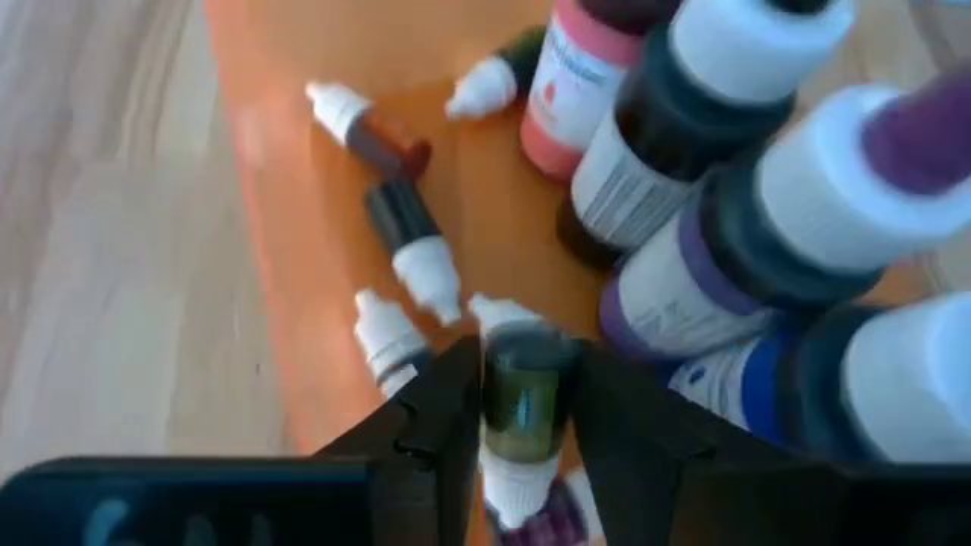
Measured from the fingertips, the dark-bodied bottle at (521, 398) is 17 millimetres away.
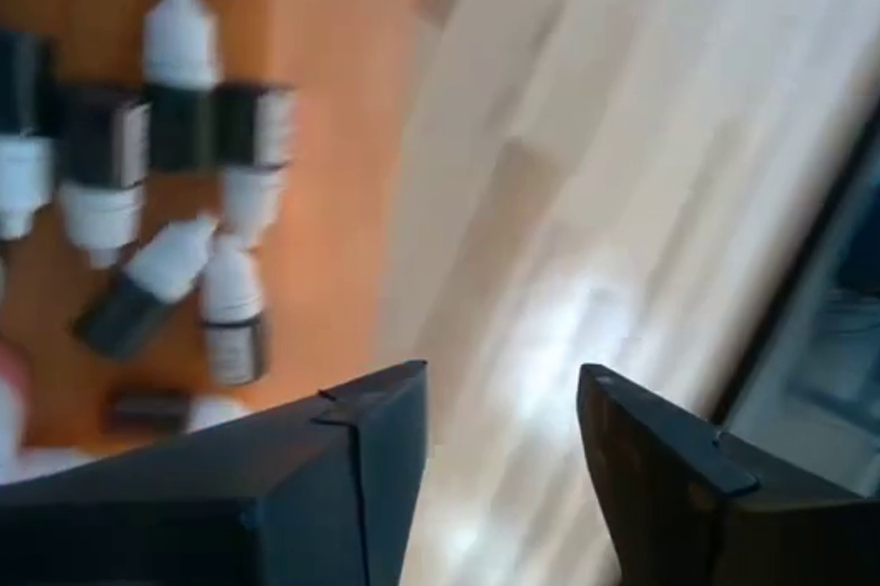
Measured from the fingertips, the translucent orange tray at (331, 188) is 107 millimetres away.
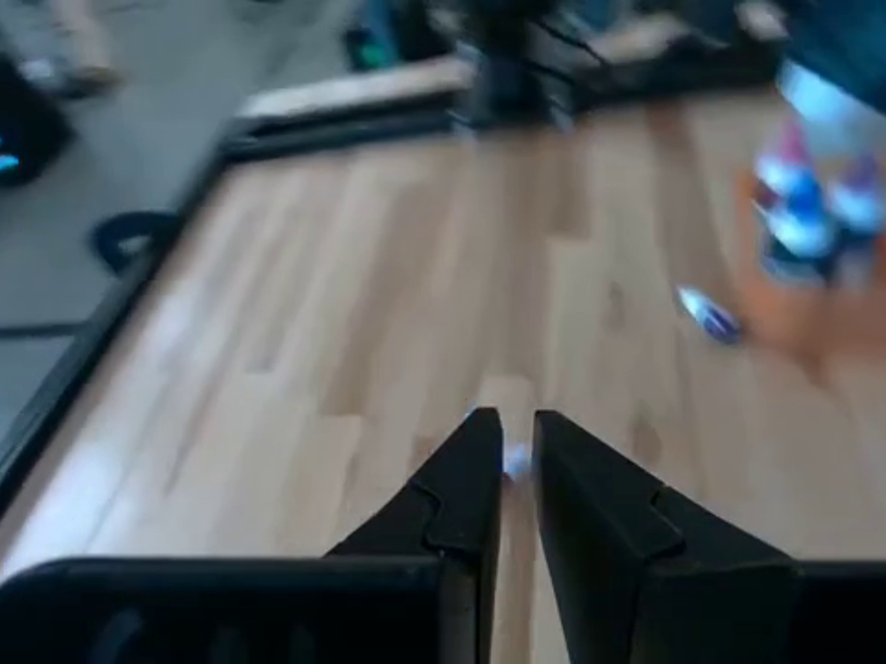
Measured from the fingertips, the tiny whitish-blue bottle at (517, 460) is 263 millimetres away.
